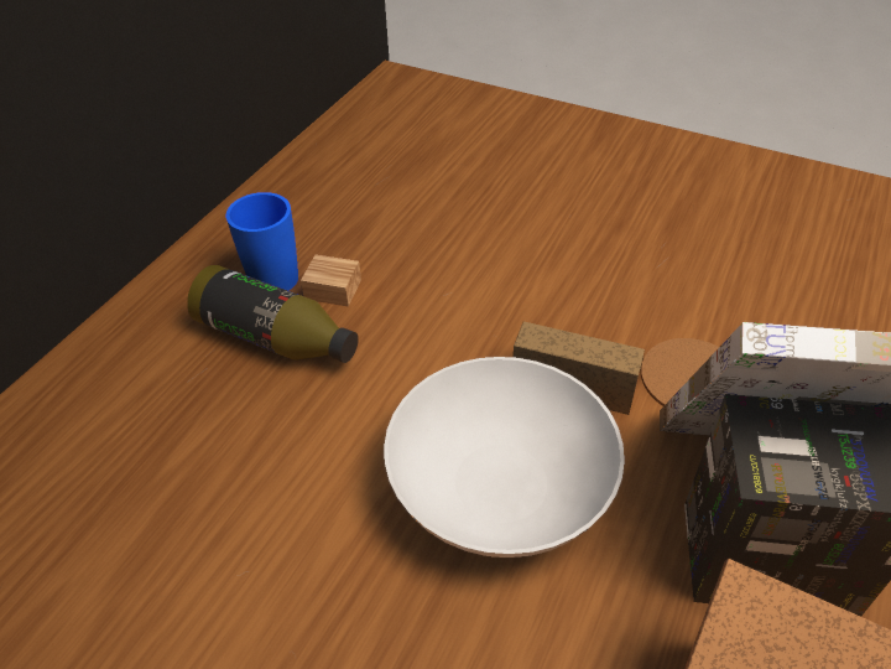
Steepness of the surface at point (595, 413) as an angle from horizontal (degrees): 70
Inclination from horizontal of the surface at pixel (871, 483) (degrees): 0
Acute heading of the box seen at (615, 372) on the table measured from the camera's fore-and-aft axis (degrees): 70
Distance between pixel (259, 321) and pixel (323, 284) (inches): 3.6
